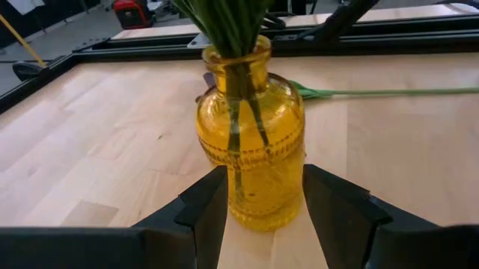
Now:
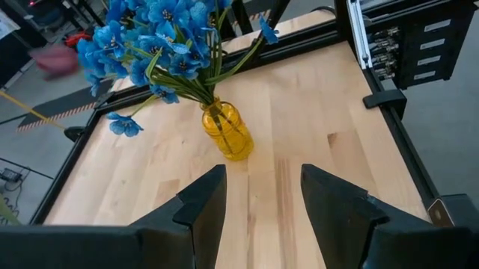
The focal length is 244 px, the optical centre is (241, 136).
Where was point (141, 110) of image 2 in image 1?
[128, 71]
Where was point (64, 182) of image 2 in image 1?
out of view
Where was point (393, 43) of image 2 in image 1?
out of view
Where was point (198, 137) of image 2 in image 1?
[191, 136]
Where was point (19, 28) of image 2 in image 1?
out of view
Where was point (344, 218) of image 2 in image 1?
on the gripper
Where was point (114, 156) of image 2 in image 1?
[54, 122]
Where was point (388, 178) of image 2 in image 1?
out of view
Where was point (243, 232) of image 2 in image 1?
out of view
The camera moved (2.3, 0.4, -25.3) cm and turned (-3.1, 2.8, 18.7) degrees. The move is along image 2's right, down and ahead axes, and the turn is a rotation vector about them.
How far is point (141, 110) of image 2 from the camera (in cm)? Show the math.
Match in image 1: (128, 71)
Lens distortion: small
Corrected for the turn = (128, 71) rotated by (3.1, -2.8, -18.7) degrees = (94, 98)
Shift in x = 94 - 141 = -47 px
Pixels from centre = 94 - 241 = -147 px
Depth = (focal length * move right - pixels from centre * move ahead) / shift = (244 * 2.3 - (-147) * (-25.3)) / (-47) = (561.2 - 3719.1) / (-47) = -3157.9 / (-47) = 67.2 cm
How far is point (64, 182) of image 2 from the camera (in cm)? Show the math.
Match in image 1: out of view, so can't triangulate
Depth by eye ≈ 60.5 cm
